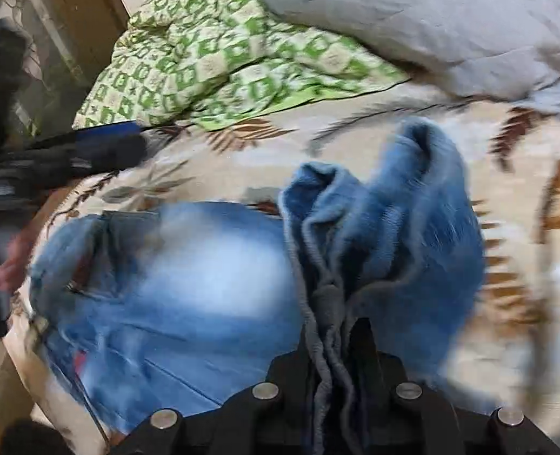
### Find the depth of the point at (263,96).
48.6 centimeters.

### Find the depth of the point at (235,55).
47.7 centimeters.

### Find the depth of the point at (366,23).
38.2 centimeters.

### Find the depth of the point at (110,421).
24.5 centimeters.

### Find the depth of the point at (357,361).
8.5 centimeters.

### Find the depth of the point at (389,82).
43.3 centimeters.

